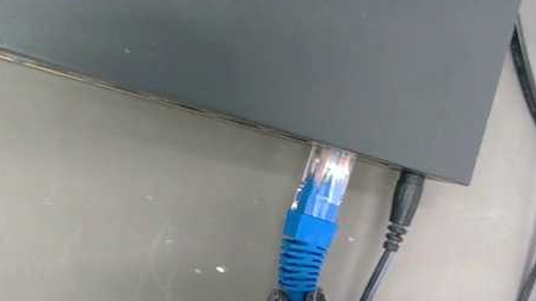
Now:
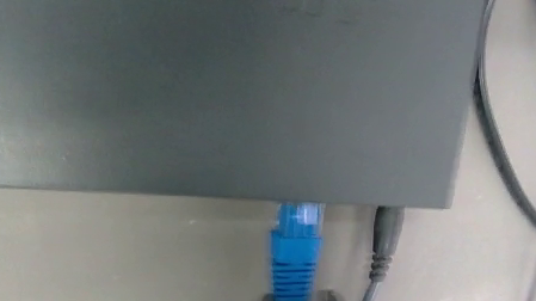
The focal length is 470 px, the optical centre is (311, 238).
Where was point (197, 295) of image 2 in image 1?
[213, 134]
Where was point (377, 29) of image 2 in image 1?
out of view
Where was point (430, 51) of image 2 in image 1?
out of view
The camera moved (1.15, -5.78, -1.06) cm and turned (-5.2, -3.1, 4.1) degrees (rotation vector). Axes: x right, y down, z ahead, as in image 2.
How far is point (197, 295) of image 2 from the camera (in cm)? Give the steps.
In image 1: (213, 134)
Lens distortion: small
Without the rotation = (213, 134) rotated by (5.2, 3.1, -4.1) degrees = (228, 96)
Parallax in y = 96 − 295 = -199 px
Pixels from centre = 96 − 238 = -142 px
Depth = (focal length × move down − pixels from centre × move ahead) / parallax = (470 × (-5.78) − (-142) × (-1.06)) / (-199) = (-2716.6 − 150.52) / (-199) = -2867.12 / (-199) = 14.4 cm
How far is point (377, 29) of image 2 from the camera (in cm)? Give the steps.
In image 1: out of view, so can't triangulate
Depth ≈ 11.2 cm
